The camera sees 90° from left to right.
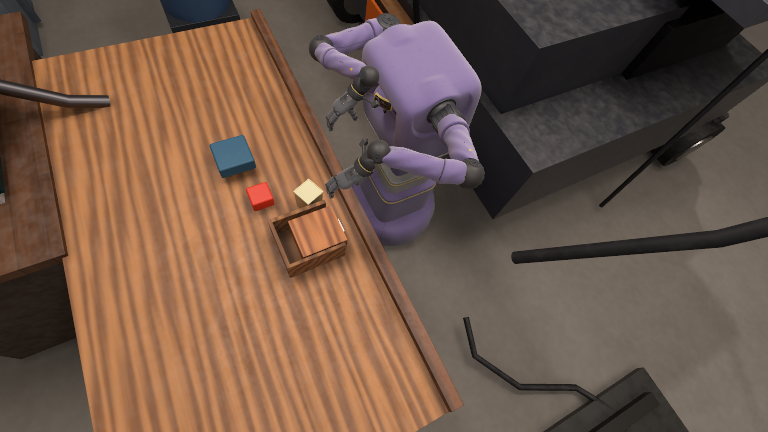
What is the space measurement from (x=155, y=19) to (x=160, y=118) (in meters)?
1.987

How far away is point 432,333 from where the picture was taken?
7.400 feet

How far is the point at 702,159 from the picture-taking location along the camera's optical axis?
315.6cm

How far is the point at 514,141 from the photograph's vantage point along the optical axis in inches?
73.44

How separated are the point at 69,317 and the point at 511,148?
222.5cm

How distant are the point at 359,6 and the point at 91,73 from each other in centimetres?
180.8

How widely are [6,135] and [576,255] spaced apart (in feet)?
6.872

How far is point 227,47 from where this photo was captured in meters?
1.895

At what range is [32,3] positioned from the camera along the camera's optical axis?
2.961m

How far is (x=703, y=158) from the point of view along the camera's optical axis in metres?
3.162

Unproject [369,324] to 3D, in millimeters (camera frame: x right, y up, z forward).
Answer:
(-52, -391, 1396)

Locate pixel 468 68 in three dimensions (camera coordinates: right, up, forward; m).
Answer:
(0.316, 0.551, 1.447)

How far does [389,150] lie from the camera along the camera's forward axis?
1.138m

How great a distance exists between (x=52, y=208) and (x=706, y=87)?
10.675 ft

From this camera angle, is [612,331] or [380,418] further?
[612,331]

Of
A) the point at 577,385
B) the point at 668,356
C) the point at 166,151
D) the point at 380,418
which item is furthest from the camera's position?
the point at 668,356

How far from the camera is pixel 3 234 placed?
1.351 metres

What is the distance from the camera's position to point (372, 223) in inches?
90.77

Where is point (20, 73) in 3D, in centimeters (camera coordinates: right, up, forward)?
(-155.0, 60.8, 165.2)

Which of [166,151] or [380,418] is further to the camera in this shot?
[166,151]

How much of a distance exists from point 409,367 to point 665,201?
2.639 meters

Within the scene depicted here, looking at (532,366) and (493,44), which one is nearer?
(493,44)

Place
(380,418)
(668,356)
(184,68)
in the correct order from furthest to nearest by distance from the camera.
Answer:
1. (668,356)
2. (184,68)
3. (380,418)
